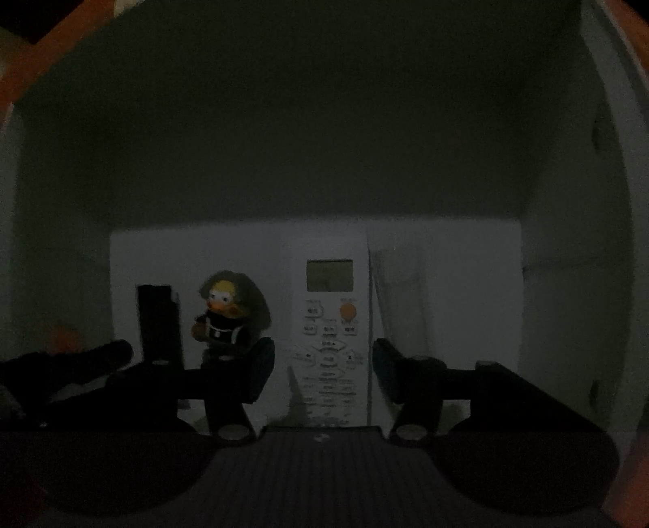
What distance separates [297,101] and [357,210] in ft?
0.303

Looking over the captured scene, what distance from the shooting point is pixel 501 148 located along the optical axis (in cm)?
17.1

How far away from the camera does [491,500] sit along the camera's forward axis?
0.111 ft

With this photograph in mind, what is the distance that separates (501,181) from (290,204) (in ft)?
0.470

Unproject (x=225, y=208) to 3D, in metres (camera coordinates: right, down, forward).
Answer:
(-0.072, -0.048, 0.197)

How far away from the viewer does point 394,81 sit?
178 mm

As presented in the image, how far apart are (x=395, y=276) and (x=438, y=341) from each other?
50 mm

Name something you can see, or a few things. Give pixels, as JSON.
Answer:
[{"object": "white remote control", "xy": [329, 325]}]

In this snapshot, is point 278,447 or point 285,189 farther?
point 285,189

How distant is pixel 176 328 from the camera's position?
201 mm

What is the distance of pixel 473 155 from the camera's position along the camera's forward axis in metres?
0.175

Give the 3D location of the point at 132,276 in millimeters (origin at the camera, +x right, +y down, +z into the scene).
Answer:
(-161, -1, 210)

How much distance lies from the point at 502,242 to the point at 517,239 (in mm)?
13

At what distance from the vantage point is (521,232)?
0.172m

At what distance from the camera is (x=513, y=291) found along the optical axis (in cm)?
17.4

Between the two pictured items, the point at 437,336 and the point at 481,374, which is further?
the point at 437,336

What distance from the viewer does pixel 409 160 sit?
181mm

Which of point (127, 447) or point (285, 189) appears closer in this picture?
point (127, 447)
